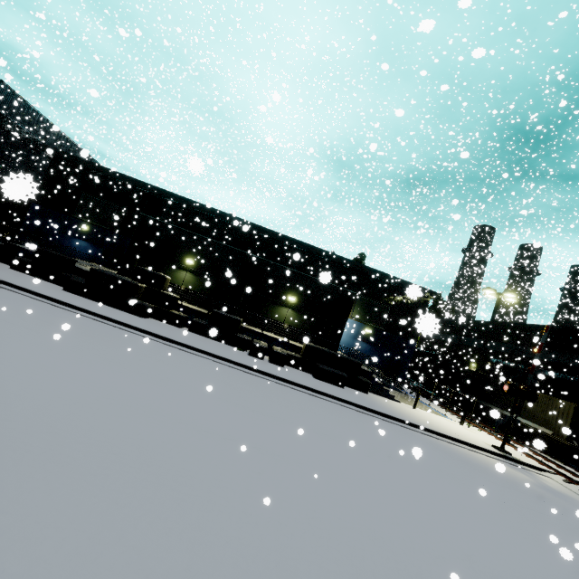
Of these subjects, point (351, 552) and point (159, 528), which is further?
point (351, 552)

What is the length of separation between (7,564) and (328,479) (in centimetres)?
588

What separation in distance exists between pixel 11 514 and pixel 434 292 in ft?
107

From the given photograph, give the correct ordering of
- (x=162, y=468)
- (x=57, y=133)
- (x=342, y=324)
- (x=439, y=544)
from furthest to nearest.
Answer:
(x=57, y=133) > (x=342, y=324) > (x=439, y=544) > (x=162, y=468)

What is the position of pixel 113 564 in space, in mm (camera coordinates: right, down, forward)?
(-2064, 3221, 3396)

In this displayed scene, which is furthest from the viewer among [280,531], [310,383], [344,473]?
[310,383]

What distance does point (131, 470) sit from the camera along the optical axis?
16.3 feet

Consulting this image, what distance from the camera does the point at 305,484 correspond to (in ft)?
21.3

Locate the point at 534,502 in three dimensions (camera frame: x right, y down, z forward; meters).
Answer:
(9.09, 7.91, 10.75)

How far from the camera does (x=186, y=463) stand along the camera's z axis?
5715 mm

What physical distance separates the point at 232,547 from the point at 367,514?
3.38m

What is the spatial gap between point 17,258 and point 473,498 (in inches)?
1014

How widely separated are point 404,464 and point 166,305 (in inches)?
605

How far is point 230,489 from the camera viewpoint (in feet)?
17.7

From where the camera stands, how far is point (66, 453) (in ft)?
15.9

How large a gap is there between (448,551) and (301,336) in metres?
16.1

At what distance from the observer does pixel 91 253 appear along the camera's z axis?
28828 millimetres

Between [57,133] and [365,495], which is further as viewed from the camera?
[57,133]

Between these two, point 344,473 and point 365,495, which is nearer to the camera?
point 365,495

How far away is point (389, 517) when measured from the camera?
6406 mm

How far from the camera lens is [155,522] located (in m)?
4.14

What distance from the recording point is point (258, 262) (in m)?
21.8

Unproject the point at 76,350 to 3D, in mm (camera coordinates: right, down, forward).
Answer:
(-6945, 1991, 9438)
